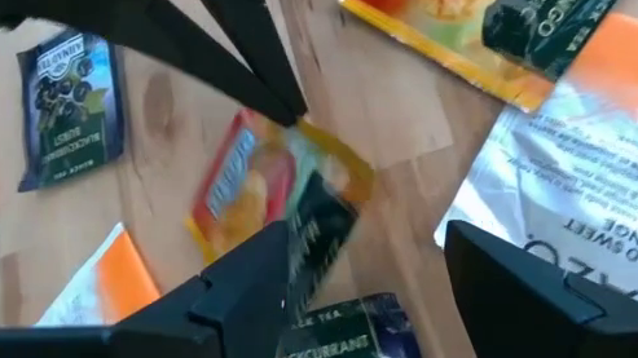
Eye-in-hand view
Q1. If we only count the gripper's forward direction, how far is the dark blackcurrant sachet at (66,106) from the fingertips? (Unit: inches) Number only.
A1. 3.8

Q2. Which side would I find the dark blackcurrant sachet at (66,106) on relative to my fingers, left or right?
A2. left

